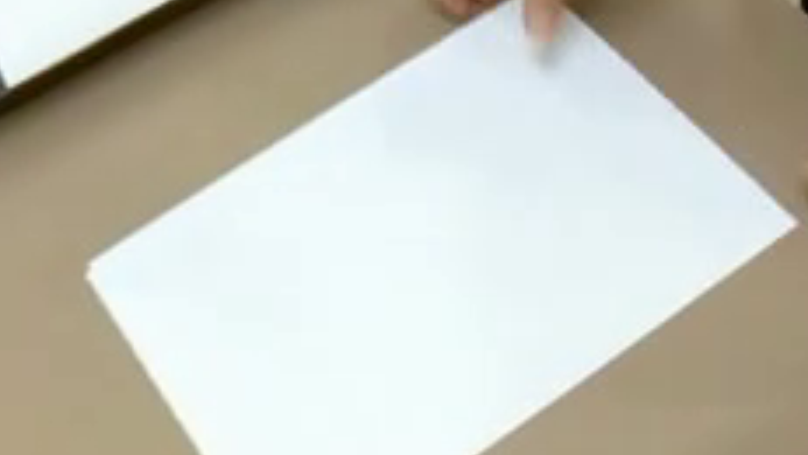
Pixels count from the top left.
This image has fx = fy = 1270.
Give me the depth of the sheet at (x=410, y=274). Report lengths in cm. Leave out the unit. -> 61.7
